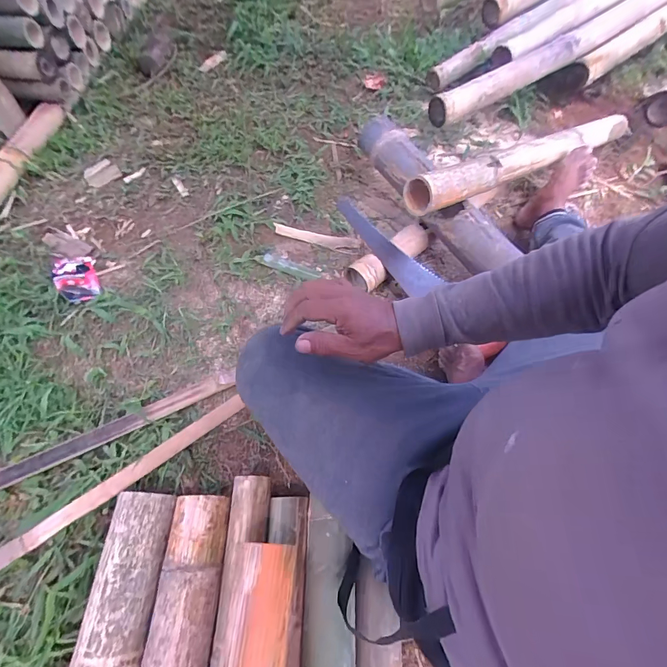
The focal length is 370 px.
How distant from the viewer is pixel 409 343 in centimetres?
40.1

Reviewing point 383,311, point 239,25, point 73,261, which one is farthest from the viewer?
point 239,25

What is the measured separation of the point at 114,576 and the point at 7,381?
0.427 meters

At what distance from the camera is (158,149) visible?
3.426 feet

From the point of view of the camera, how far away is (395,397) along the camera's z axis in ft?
1.492

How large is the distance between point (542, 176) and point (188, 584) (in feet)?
4.130

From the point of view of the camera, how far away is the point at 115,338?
757 millimetres

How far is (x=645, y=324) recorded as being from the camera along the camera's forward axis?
225mm

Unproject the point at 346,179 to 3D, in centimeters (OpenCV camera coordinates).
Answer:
(3.7, -43.5, 104.9)

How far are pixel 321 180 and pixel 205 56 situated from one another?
770mm

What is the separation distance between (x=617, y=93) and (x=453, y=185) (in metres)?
1.196

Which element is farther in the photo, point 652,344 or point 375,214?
point 375,214

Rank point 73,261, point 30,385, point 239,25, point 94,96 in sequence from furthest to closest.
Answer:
1. point 239,25
2. point 94,96
3. point 73,261
4. point 30,385

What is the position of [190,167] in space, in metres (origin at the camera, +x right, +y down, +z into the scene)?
(-0.392, -0.455, 1.016)

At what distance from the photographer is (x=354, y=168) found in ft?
3.534

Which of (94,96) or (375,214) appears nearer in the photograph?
(375,214)

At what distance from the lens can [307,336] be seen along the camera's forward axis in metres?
0.400

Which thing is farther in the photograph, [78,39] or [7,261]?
[78,39]

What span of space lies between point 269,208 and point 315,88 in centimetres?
56.2

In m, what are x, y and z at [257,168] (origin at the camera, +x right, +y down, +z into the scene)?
(-0.213, -0.462, 1.036)

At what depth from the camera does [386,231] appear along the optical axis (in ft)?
3.180

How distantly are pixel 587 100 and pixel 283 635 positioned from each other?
174.3 centimetres

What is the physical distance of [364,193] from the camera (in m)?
1.038
